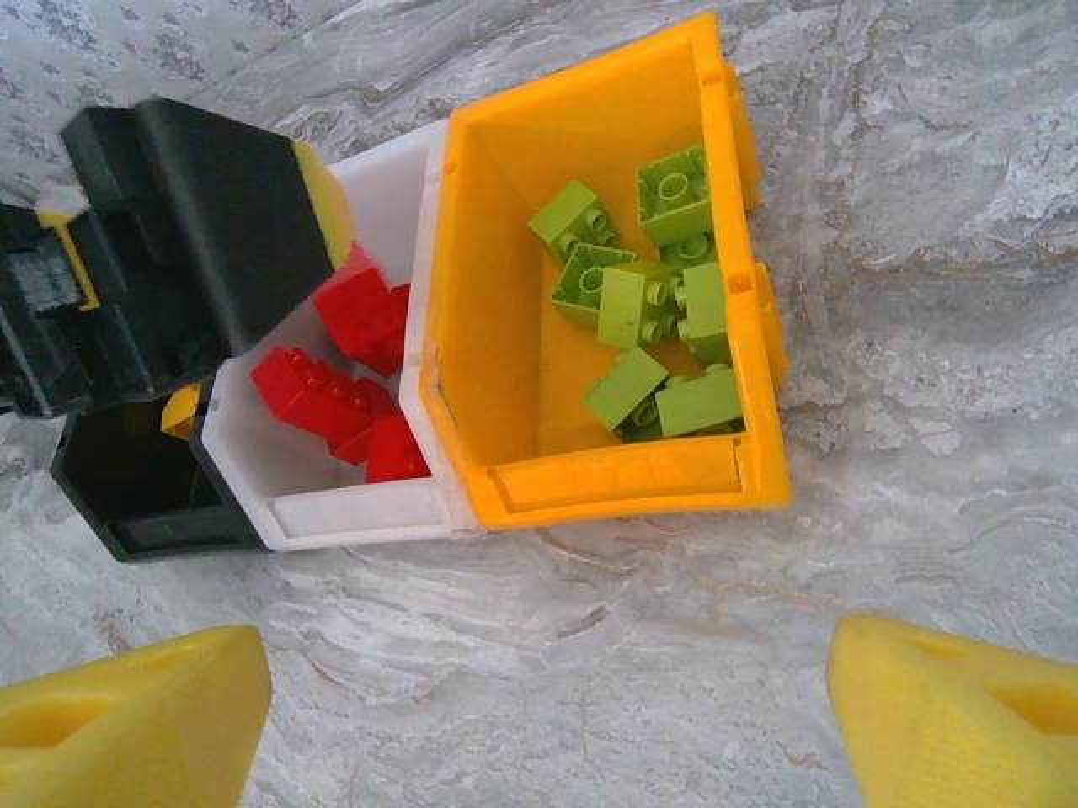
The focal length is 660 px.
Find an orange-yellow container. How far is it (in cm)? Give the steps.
Location: (507, 374)
Endpoints: (560, 74), (623, 513)
Span in the image = √((623 - 560)² + (513 - 74)²) = 443 px
True span ≈ 18.1 cm
Depth = focal length · true span / span in the image = 660 · 18.1 / 443 = 27.0 cm
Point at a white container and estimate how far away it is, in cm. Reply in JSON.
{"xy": [309, 500], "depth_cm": 29.5}
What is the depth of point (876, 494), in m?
0.233
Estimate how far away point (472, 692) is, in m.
0.276
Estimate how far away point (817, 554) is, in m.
0.234
